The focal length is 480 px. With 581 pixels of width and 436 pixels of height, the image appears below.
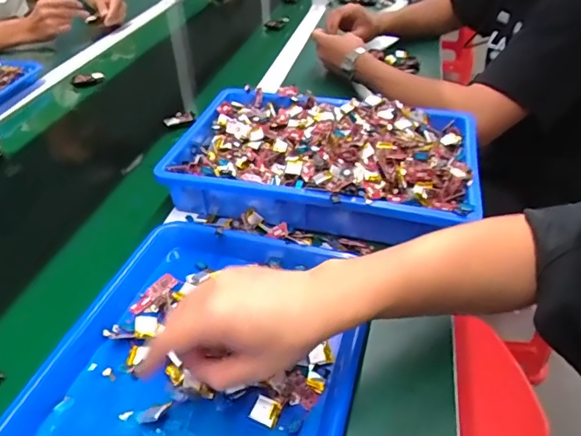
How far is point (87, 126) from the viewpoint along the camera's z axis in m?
1.277

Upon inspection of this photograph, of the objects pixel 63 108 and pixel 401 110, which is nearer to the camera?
pixel 401 110

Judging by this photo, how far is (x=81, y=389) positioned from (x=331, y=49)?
0.695 metres

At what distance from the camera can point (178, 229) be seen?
527mm

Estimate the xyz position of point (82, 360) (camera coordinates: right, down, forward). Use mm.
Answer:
(-185, 127, 424)

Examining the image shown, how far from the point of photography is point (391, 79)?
78.1cm

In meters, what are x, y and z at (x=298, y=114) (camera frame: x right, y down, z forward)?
(0.012, -0.147, 0.671)

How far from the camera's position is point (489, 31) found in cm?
94.8

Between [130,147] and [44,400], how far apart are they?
103.5cm

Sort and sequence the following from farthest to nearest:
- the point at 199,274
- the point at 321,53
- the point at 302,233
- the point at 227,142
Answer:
1. the point at 321,53
2. the point at 227,142
3. the point at 302,233
4. the point at 199,274

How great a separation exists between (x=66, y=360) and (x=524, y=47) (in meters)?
0.678

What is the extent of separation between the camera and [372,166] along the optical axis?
1.740ft

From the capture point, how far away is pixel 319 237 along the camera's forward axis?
54.4 centimetres

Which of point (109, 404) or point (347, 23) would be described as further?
point (347, 23)

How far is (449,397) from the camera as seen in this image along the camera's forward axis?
1.306 ft

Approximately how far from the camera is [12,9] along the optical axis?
1.200 meters

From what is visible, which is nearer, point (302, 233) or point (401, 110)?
point (302, 233)

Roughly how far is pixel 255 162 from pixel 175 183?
113mm

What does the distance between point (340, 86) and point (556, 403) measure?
2.181ft

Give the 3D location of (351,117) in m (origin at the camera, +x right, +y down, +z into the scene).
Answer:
(0.077, -0.127, 0.603)

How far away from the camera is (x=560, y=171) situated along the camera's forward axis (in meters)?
0.763

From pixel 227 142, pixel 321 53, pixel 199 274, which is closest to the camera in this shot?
pixel 199 274

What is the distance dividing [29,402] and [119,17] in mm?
992
